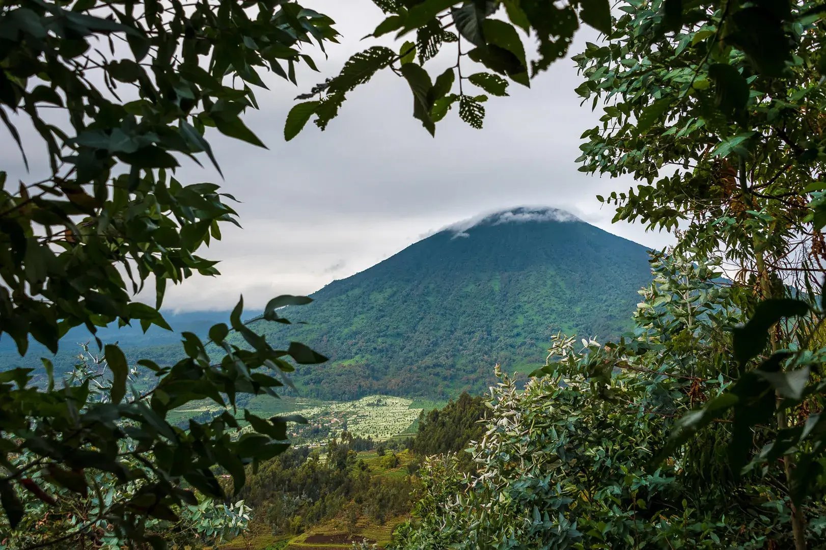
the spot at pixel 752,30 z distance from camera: 73.8 centimetres
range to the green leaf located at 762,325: 73.2 centimetres
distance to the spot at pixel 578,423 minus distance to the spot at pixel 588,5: 13.9 centimetres
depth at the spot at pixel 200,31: 76.6 centimetres
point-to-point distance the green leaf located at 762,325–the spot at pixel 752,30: 35.6 centimetres
